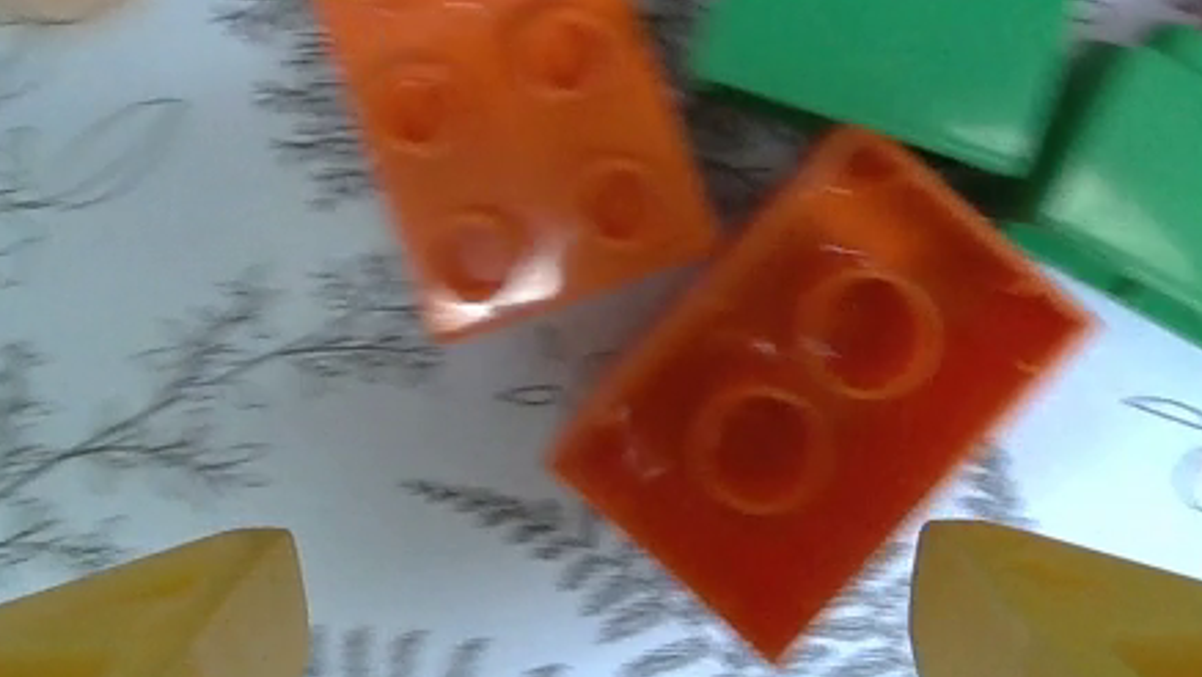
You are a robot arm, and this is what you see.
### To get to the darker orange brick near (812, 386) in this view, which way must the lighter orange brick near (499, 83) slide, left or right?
right

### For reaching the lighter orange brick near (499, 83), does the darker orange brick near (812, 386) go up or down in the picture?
up

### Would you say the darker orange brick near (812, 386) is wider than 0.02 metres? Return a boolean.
true

